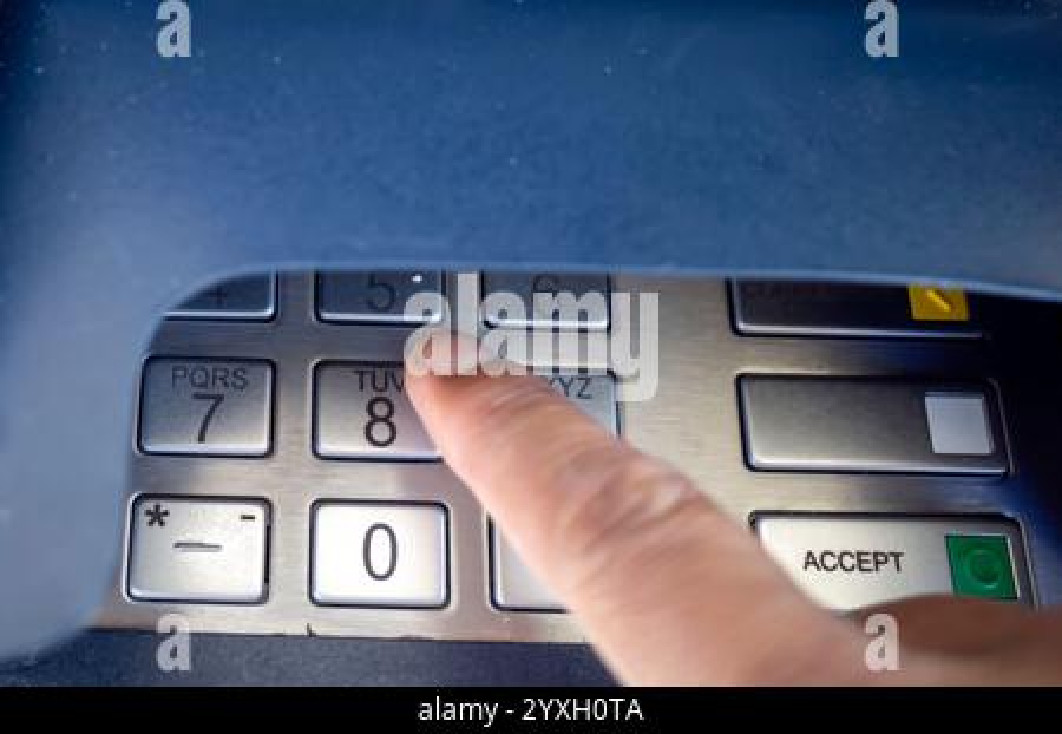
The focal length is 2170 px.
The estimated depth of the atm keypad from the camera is 32 centimeters.
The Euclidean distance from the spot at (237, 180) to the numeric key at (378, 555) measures 6 centimeters.
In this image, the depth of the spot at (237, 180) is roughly 30 centimeters.
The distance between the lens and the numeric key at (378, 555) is 32 centimeters.
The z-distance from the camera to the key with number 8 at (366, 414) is 32 centimeters.
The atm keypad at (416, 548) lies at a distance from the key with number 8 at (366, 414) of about 2 centimeters.
